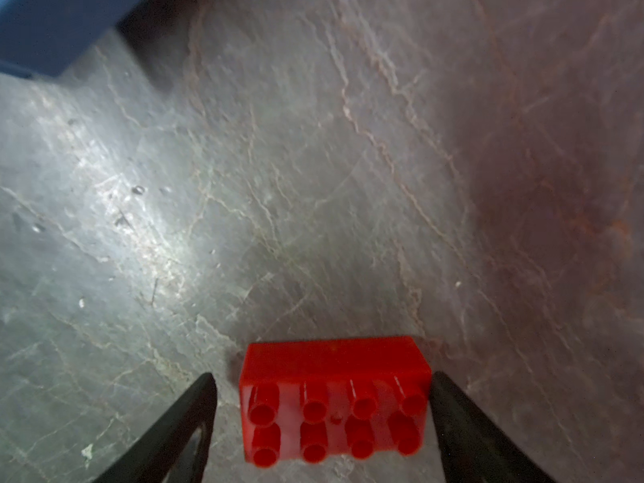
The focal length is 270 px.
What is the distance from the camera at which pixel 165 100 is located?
8.0 centimetres

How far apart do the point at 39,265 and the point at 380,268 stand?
0.12 metres

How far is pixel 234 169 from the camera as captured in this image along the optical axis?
86mm

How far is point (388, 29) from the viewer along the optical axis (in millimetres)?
80

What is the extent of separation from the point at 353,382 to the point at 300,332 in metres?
0.03

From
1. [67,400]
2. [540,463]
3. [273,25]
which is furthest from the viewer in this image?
[540,463]

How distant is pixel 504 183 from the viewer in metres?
0.10

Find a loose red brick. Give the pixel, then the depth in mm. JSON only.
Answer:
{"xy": [334, 397], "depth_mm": 90}

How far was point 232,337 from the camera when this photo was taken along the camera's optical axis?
0.10 meters

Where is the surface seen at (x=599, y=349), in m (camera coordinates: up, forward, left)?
(-0.044, 0.119, -0.122)

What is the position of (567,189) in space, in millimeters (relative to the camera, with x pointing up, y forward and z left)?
(18, 98, -90)

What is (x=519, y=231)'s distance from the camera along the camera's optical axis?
10.1 cm

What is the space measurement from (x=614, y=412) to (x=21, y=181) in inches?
9.99

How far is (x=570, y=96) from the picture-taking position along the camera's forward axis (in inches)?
3.52

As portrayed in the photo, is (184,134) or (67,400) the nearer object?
(184,134)

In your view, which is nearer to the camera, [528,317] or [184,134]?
[184,134]

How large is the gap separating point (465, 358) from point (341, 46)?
119 mm

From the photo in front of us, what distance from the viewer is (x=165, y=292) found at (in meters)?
0.10
